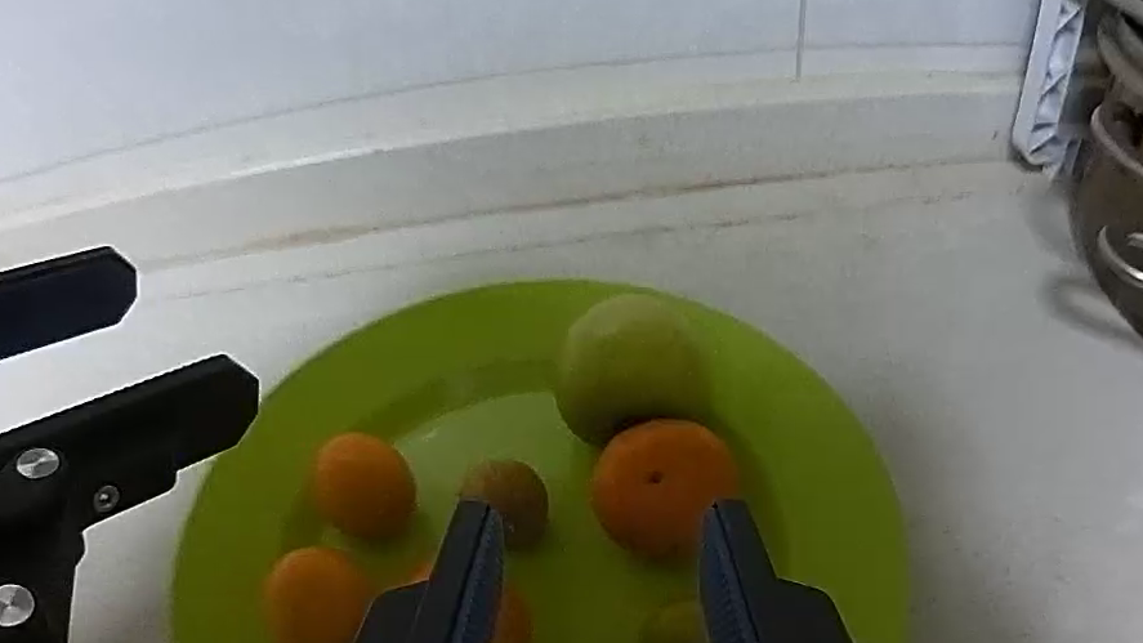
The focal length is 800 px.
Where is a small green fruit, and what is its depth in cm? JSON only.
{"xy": [628, 355], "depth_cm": 23.7}
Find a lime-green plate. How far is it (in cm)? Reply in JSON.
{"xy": [449, 378], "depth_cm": 28.2}
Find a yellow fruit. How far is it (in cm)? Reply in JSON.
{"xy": [364, 489], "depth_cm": 22.7}
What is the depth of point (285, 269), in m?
0.357
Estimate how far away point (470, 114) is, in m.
0.353
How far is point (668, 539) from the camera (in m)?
0.213
